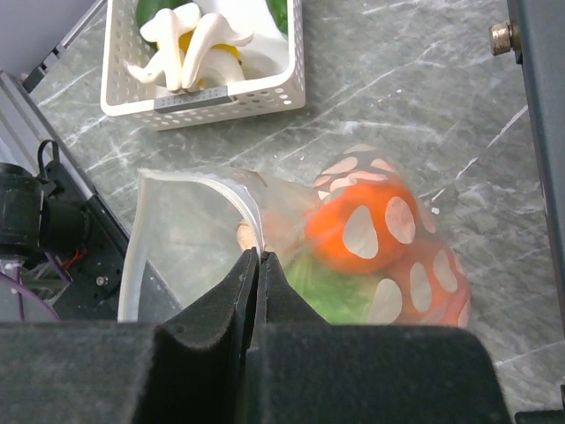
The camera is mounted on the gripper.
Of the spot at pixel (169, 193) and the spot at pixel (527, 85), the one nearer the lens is the spot at pixel (527, 85).
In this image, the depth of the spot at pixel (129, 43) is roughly 43.2 cm.
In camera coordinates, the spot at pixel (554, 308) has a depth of 32.2 cm.
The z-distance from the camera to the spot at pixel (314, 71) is 42.1 cm.
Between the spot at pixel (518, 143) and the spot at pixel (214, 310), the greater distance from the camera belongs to the spot at pixel (518, 143).
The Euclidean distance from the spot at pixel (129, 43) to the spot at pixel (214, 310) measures 43.7 cm.
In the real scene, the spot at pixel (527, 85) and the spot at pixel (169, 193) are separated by 17.4 cm, point to point.
